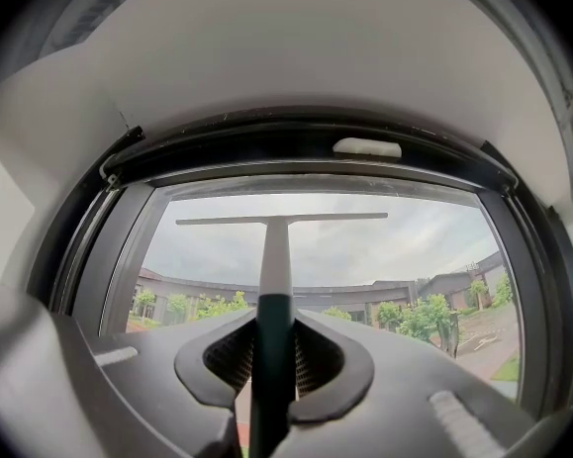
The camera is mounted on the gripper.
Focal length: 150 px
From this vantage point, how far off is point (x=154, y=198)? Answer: 23.8 cm
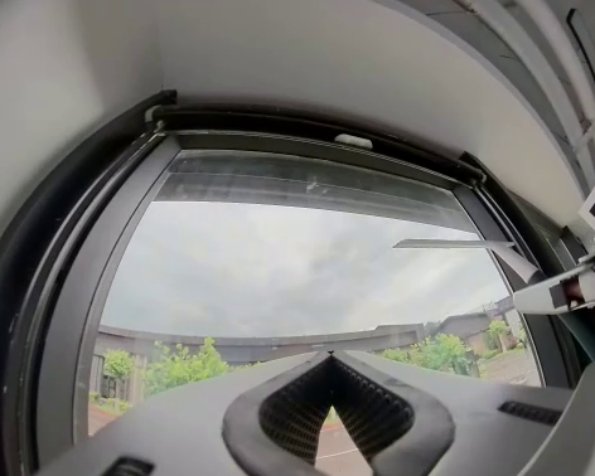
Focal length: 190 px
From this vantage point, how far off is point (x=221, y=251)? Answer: 30.3 cm
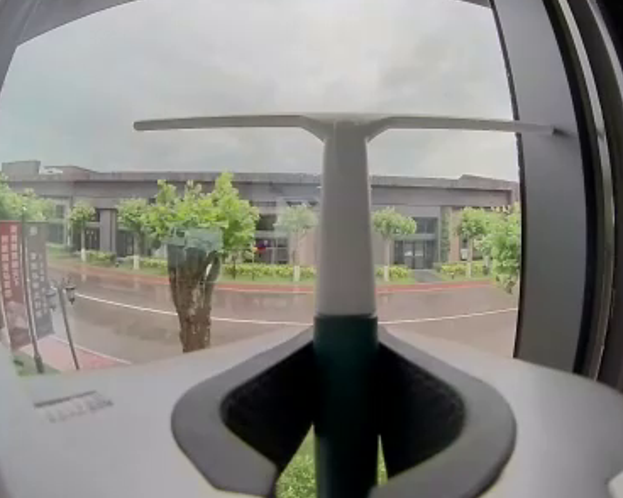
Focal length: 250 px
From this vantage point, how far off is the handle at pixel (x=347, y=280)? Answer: 9.4 cm
